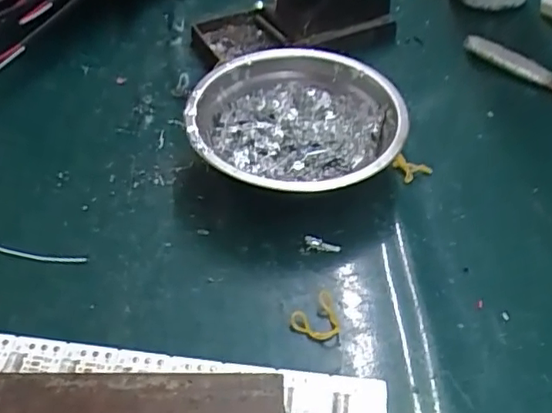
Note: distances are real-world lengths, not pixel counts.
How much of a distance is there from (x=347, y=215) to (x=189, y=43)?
0.21 metres

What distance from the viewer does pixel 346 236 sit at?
0.33 metres

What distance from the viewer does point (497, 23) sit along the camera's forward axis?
488 mm

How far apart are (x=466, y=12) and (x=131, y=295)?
0.36 m

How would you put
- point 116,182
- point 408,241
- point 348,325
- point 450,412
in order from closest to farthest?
point 450,412, point 348,325, point 408,241, point 116,182

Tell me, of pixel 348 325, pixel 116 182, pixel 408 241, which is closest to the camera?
pixel 348 325

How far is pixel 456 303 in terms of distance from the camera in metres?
0.30

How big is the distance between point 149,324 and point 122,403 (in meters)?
0.06

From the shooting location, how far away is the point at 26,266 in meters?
0.32

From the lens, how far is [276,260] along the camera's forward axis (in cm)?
31.7

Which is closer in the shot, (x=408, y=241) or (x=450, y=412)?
(x=450, y=412)

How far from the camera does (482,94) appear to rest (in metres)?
0.41

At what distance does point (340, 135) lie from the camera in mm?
368

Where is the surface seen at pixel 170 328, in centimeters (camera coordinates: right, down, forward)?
(-5.3, 6.1, 28.9)

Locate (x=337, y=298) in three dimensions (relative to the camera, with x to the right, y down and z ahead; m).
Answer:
(0.032, 0.048, 0.300)

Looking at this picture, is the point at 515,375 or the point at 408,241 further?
the point at 408,241

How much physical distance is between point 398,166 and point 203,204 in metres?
0.12

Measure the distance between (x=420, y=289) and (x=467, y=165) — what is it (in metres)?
0.10

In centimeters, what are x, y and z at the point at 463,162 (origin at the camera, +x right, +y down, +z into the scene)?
(11.9, -2.8, 36.5)

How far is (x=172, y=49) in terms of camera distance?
460 millimetres

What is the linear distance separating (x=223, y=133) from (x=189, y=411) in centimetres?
17.7

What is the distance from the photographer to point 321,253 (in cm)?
31.9

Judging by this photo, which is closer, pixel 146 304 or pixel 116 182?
pixel 146 304
